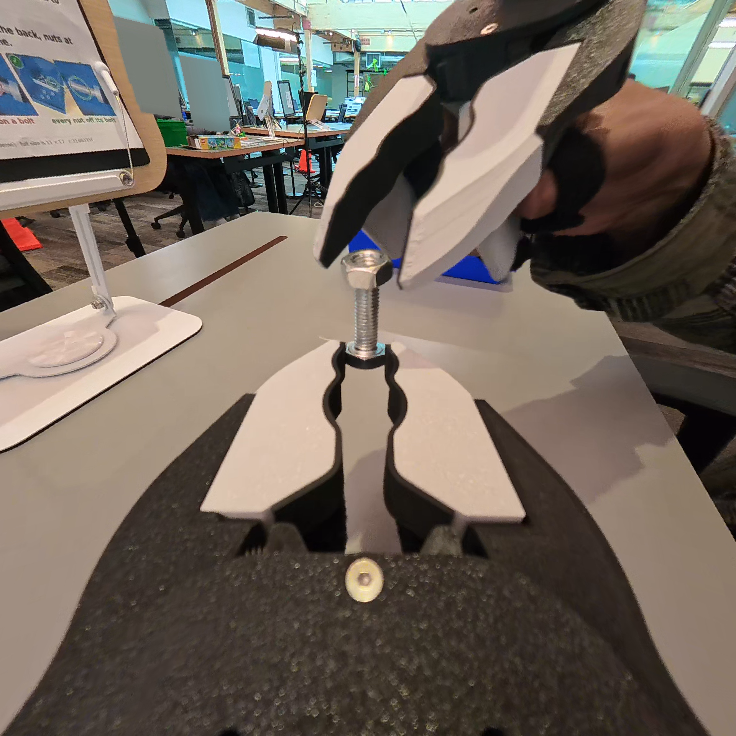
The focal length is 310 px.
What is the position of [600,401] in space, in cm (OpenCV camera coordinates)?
(23.3, 3.4, 31.0)

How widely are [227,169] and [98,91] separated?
226.7 centimetres

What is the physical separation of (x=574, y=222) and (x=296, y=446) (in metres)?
0.15

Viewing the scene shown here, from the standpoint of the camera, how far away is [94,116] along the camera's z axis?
27.3 centimetres

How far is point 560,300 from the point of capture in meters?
0.48

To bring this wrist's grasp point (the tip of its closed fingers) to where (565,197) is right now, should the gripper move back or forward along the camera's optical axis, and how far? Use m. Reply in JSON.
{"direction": "back", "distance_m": 0.019}

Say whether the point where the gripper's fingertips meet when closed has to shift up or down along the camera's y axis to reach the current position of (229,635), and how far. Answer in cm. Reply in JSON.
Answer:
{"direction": "down", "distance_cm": 4.7}

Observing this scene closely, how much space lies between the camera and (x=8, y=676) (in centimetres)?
14.7

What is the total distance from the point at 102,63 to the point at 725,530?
61.7 cm

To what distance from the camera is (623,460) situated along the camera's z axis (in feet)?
0.84

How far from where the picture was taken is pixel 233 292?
456 millimetres

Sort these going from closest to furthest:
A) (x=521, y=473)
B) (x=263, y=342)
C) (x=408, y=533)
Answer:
(x=521, y=473) → (x=408, y=533) → (x=263, y=342)

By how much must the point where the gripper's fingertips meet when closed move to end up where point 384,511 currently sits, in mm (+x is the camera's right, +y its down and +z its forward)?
(12, 110, 72)

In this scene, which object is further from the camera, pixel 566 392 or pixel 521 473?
pixel 566 392

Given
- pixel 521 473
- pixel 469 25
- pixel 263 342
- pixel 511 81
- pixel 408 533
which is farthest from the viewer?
pixel 263 342

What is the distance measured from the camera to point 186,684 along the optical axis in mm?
39

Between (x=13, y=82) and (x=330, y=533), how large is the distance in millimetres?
398

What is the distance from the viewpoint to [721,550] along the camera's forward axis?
20.5cm

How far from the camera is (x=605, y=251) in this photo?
0.18 m

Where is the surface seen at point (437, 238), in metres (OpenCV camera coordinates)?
(0.021, -0.040, 0.095)

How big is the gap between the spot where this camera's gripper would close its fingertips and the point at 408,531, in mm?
136

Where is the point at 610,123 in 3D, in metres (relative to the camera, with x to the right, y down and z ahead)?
(0.098, -0.099, 0.125)

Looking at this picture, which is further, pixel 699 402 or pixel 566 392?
pixel 699 402

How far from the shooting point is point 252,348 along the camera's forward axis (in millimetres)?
355

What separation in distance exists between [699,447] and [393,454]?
1.915 ft

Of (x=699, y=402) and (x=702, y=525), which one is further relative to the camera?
(x=699, y=402)

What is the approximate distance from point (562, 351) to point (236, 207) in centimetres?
331.2
